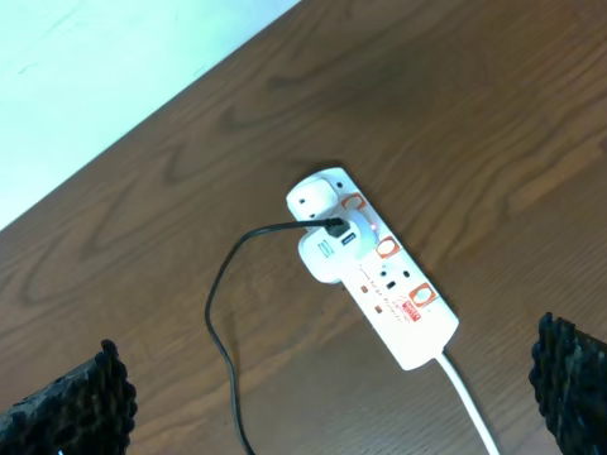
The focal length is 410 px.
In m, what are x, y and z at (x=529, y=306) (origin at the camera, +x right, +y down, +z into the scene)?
(0.206, 0.072, 0.365)

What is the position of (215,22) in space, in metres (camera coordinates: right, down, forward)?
(-0.099, -0.233, 0.466)

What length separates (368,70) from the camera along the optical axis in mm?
459

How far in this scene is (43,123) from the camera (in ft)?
1.499

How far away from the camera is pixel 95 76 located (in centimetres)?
44.4

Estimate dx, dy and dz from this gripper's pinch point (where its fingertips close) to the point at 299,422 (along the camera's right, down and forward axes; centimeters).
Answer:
(-0.7, 15.5, 30.2)

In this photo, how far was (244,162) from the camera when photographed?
0.476 metres

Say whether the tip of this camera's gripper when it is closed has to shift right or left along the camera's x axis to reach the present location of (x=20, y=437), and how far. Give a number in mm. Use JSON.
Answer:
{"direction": "left", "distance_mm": 48}

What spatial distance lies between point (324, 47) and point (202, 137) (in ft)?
0.590

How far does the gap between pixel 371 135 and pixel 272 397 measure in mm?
290

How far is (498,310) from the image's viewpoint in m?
0.371

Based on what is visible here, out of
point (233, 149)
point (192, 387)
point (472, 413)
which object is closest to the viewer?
point (472, 413)

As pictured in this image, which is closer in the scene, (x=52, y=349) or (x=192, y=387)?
(x=192, y=387)

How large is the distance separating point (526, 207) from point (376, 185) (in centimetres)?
14.7

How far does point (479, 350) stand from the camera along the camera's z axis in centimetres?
36.8

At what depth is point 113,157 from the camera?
20.85 inches

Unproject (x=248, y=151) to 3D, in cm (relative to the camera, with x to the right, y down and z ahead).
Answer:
(-6.3, -8.9, 47.8)

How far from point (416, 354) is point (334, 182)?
0.180 m

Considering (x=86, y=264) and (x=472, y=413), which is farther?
(x=86, y=264)

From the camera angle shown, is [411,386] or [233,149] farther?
[233,149]

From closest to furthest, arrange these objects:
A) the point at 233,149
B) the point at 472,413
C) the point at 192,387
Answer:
the point at 472,413, the point at 192,387, the point at 233,149

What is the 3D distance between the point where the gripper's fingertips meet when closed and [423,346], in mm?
292

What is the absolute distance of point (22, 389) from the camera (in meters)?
0.491

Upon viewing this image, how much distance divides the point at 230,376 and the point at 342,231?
0.636 feet

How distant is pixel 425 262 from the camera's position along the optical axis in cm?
39.9

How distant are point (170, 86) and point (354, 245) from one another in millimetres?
318

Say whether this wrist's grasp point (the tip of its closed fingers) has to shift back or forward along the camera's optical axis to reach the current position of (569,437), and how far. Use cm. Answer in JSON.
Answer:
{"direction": "back", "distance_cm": 1.9}
